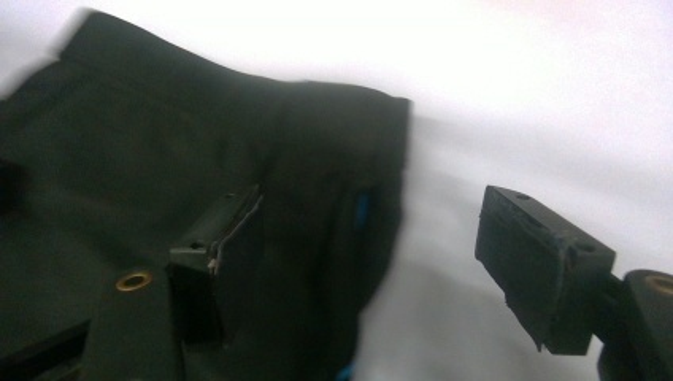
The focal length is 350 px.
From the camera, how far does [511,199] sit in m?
0.087

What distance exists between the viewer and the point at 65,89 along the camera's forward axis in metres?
0.179

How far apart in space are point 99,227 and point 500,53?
7.43 inches

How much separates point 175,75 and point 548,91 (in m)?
0.168

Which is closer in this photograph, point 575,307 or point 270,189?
point 575,307

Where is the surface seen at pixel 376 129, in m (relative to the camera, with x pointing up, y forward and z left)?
(0.022, 0.126, -0.015)

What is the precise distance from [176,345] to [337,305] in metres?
0.053

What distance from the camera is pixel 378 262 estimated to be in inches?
3.91

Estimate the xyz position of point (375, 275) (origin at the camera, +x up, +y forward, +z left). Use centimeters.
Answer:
(-2.4, 9.8, -1.1)

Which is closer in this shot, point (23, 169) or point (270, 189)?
point (270, 189)

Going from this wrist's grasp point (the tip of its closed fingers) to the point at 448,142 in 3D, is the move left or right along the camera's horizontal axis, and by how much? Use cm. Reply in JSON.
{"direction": "right", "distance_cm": 3.6}

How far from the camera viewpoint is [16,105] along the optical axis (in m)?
0.178

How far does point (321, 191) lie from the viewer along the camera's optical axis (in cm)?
12.1

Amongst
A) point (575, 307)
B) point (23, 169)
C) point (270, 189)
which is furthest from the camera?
point (23, 169)

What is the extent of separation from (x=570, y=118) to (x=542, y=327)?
0.095m

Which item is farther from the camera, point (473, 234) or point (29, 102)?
point (29, 102)

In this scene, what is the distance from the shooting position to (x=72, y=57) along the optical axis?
18.5 centimetres

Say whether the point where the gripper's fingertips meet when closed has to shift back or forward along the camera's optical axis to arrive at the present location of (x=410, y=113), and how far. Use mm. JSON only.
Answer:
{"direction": "forward", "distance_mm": 30}

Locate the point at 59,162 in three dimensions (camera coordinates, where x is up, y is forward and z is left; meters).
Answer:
(0.013, 0.163, 0.132)

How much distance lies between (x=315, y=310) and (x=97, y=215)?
112 mm

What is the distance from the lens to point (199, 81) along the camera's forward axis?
16.6 centimetres

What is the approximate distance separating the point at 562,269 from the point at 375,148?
69 mm

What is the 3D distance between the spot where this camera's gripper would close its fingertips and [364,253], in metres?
0.016

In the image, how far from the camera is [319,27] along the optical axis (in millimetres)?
169

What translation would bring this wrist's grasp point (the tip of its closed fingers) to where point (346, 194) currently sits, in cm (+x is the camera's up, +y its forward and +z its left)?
(0.5, 0.4, 0.5)

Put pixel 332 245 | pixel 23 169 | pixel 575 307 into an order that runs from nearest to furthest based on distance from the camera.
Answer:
pixel 575 307 < pixel 332 245 < pixel 23 169

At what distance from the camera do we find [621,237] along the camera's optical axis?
113 mm
